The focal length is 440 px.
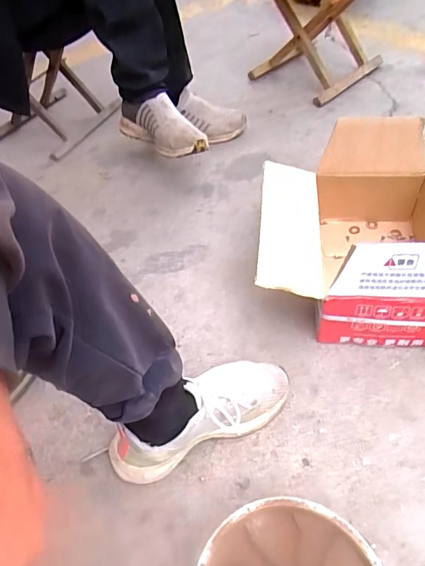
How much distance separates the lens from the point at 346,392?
26.90 inches

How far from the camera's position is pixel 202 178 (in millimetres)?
1053

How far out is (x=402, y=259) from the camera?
598 millimetres

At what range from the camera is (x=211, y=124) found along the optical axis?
1.125 metres

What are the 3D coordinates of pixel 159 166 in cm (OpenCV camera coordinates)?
(-13.4, -29.3, 109.0)

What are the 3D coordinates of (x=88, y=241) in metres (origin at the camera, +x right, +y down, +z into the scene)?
(-0.109, -0.036, 0.381)

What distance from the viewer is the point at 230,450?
0.635 metres

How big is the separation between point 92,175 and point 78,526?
30.47 inches

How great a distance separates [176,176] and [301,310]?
49.2cm

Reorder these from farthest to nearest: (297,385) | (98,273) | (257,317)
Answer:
(257,317) > (297,385) > (98,273)

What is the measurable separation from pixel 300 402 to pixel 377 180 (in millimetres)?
459

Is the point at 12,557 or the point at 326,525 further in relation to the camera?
the point at 326,525

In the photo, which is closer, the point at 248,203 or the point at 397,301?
the point at 397,301

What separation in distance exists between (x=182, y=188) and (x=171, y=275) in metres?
0.280

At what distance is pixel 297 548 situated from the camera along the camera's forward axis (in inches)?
20.66

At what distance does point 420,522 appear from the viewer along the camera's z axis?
564mm

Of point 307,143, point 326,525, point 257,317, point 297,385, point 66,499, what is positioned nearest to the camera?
point 326,525

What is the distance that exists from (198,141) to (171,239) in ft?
0.683

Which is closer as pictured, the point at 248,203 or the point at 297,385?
the point at 297,385

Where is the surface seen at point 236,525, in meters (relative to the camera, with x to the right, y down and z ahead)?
(0.029, 0.294, 0.536)

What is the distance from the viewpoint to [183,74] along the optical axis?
1.018 metres

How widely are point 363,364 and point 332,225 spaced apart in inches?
12.79

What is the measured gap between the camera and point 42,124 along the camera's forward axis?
1.190 m
